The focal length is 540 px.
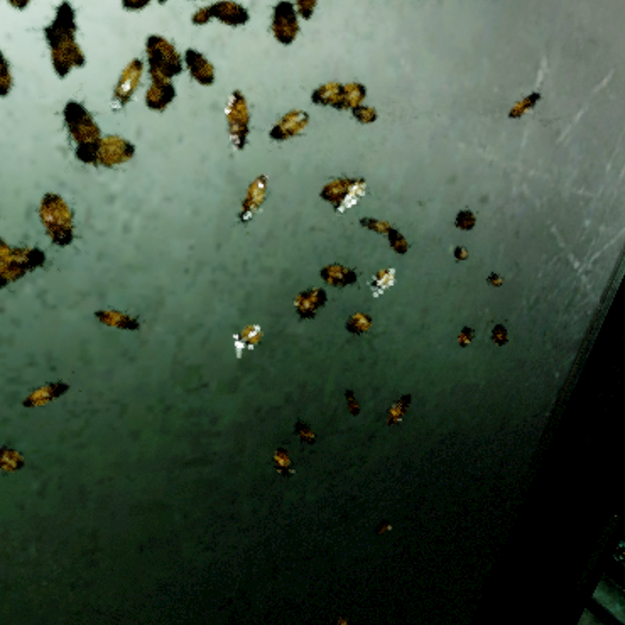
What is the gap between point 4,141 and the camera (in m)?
0.38

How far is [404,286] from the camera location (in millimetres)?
672

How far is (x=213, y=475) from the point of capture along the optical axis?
0.62 m

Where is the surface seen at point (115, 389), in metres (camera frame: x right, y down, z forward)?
(-0.19, 0.08, 0.51)

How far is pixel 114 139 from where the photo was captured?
12.8 inches

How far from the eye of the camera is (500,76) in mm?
626

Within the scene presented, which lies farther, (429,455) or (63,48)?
(429,455)

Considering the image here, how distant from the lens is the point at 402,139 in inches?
23.0

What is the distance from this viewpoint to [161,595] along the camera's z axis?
2.14 ft

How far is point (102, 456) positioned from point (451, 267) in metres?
0.47

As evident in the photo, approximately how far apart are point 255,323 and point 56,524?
0.29m

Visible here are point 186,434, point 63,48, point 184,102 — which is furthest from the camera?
point 186,434

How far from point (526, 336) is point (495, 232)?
0.68 ft

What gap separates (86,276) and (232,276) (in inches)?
5.6

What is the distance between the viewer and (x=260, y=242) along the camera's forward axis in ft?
1.77

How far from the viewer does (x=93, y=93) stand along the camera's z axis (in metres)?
0.40

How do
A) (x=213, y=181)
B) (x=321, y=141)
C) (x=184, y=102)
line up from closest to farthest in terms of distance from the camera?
(x=184, y=102), (x=213, y=181), (x=321, y=141)

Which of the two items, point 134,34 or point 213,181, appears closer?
point 134,34

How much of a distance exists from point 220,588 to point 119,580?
15cm

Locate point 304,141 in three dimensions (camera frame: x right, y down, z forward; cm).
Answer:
(-1, -17, 52)

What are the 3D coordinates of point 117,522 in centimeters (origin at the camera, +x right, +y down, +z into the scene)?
(-22, 23, 57)

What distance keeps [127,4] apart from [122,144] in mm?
79

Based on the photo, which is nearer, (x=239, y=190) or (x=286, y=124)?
(x=286, y=124)
